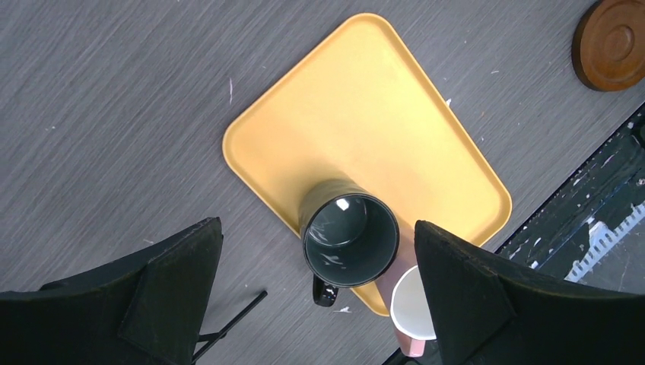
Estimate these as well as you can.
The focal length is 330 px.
the dark cup left/right of gripper	right
